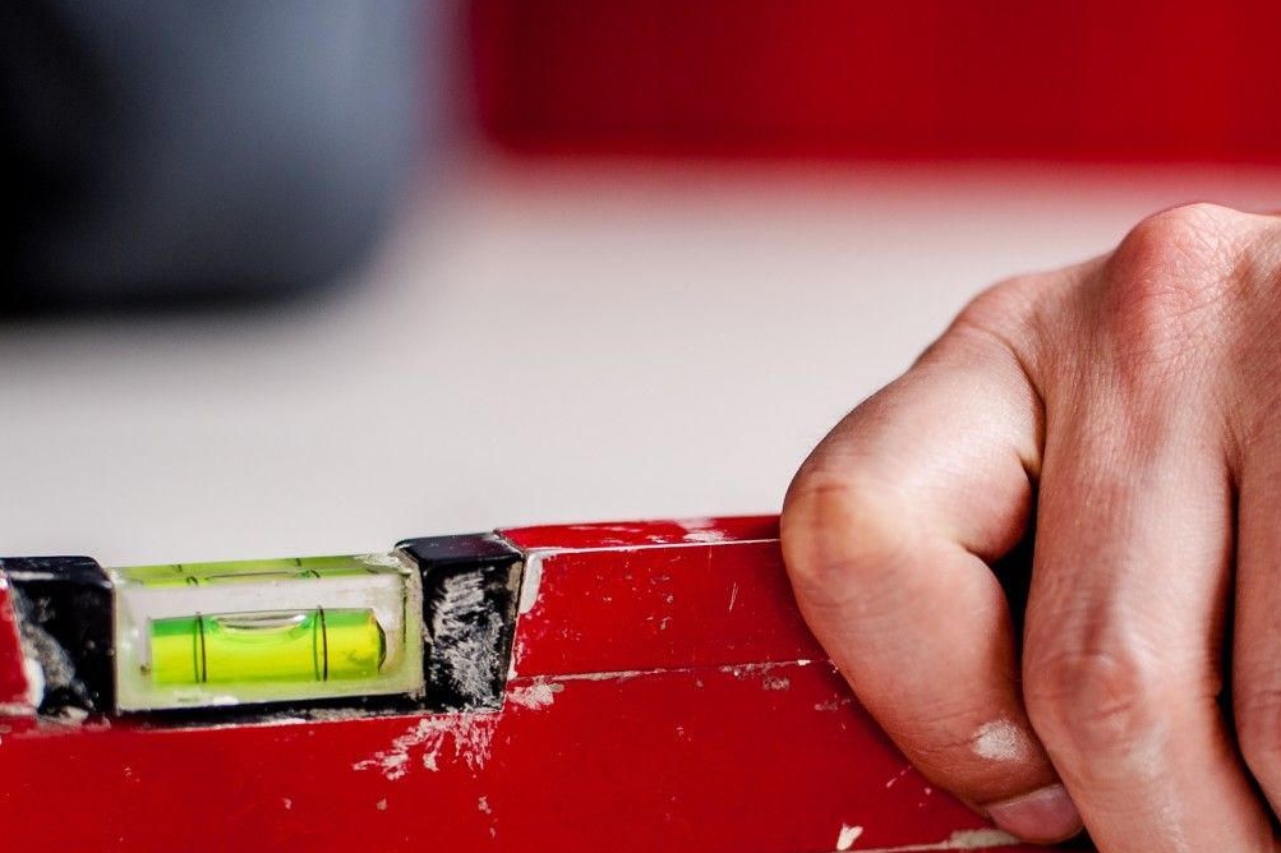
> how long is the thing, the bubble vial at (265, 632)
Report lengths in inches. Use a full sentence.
In the real world, the longest dimension of the bubble vial at (265, 632) is about 1.4 inches.
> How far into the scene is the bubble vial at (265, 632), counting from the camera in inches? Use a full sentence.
The bubble vial at (265, 632) is at a depth of 14.5 inches.
